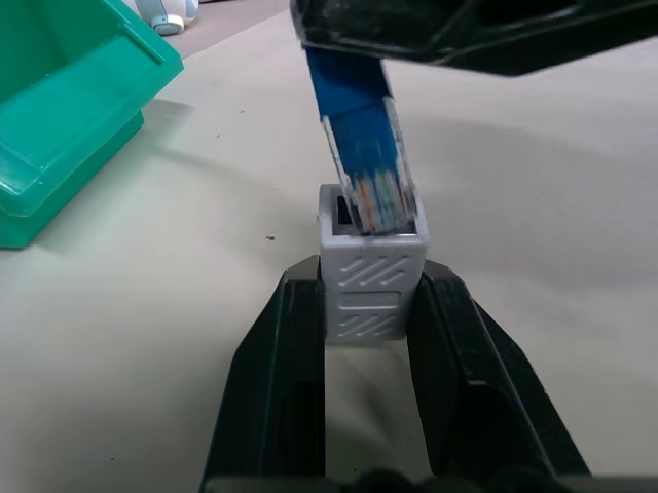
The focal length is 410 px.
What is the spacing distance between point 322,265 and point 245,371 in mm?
25

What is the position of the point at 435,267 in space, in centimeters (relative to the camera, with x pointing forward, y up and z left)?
(8.8, -0.4, -2.3)

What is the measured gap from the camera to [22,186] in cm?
11.1

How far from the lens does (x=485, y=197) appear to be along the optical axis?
14.7 centimetres

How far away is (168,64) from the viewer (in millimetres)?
182

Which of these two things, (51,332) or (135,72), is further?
(135,72)

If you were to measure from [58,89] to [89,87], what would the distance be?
0.49 inches

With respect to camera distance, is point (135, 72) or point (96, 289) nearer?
point (96, 289)

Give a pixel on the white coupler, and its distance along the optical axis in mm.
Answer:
(370, 288), 83 mm

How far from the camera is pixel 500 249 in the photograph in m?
0.127

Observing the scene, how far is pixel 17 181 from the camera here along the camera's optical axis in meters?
0.111

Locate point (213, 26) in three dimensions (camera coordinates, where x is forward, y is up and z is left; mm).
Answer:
(355, 196, 102)

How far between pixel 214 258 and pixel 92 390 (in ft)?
0.165

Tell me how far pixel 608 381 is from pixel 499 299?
30mm

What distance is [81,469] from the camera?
0.085m

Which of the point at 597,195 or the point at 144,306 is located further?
the point at 597,195

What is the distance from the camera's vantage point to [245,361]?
66mm

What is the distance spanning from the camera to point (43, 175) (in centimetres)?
11.7
